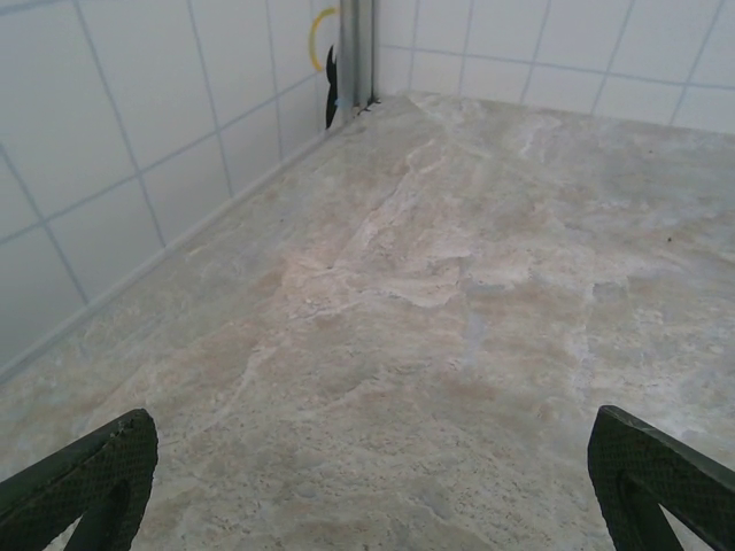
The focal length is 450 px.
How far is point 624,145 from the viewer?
39.6 centimetres

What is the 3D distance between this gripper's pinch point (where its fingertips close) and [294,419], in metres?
0.096

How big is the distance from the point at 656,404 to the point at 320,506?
143mm

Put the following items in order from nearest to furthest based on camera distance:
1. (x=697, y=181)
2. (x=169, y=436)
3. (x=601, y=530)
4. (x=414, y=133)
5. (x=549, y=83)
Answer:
(x=601, y=530), (x=169, y=436), (x=697, y=181), (x=414, y=133), (x=549, y=83)

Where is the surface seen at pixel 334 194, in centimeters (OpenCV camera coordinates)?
(-2.3, -6.0, 32.8)

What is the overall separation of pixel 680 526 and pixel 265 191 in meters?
0.296

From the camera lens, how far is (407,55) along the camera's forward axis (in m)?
0.519

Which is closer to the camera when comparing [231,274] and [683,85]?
[231,274]

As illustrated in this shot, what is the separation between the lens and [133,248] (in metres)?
0.318

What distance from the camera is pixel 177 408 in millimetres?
187

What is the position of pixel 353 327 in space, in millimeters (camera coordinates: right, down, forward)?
(-6, 25, 223)

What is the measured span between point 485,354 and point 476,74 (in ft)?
1.305

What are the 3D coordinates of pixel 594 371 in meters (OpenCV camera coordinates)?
(0.103, 0.042, 0.201)

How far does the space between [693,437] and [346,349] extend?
14.6cm

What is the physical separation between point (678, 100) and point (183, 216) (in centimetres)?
47.5

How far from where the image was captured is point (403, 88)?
0.543m

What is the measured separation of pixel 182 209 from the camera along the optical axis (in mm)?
352

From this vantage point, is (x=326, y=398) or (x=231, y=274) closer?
(x=326, y=398)

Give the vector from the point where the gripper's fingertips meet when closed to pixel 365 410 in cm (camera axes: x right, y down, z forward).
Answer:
(-0.2, 2.2, 9.1)

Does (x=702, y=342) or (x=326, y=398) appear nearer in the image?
(x=326, y=398)

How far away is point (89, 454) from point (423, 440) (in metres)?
0.127

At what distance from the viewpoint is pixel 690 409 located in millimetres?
185

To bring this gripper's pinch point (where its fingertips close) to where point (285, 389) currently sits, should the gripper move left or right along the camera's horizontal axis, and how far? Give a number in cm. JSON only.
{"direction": "left", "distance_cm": 3.6}

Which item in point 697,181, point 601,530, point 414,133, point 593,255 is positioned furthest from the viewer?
point 414,133

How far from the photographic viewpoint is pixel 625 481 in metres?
0.082

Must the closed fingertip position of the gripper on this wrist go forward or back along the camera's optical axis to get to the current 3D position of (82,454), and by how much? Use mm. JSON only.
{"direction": "back", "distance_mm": 22}

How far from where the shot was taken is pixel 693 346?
8.36 inches
